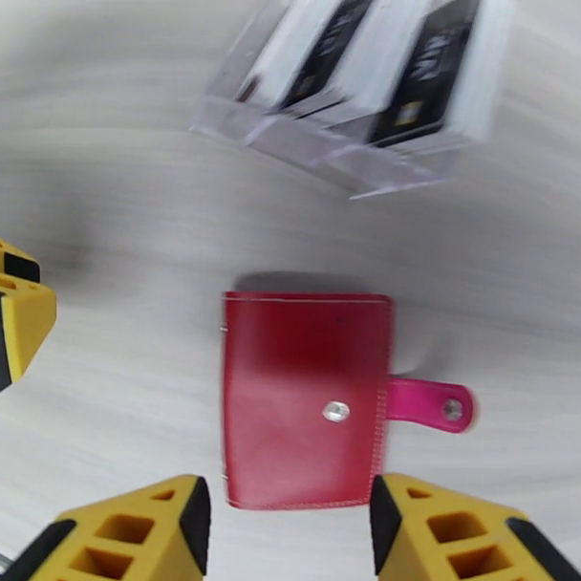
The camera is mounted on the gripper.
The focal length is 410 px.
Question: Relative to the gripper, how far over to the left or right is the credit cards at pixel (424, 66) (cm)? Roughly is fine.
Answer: 5 cm to the right

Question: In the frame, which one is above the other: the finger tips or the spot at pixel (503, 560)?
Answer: the finger tips

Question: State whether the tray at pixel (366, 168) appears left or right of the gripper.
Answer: right

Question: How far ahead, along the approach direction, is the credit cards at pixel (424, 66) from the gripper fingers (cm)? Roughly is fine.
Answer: roughly 9 cm

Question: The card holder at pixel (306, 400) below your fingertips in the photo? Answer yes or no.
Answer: no

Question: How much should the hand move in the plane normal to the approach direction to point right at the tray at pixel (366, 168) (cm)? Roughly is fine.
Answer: 3 cm to the right and 5 cm up

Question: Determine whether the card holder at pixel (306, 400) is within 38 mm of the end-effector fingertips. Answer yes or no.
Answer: no

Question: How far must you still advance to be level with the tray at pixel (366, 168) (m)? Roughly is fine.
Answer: roughly 0.14 m

